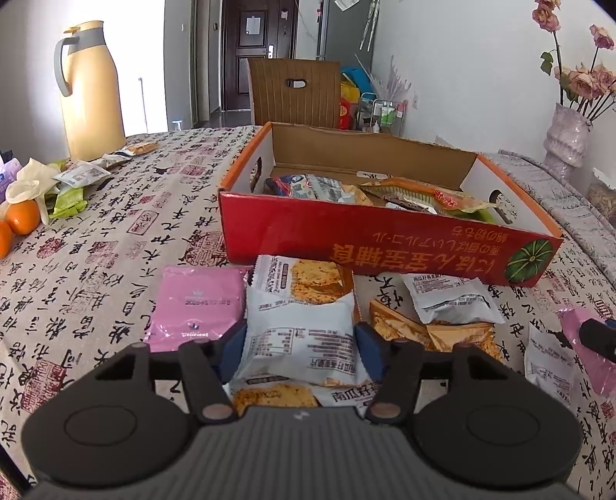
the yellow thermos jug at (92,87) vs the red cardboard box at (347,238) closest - the red cardboard box
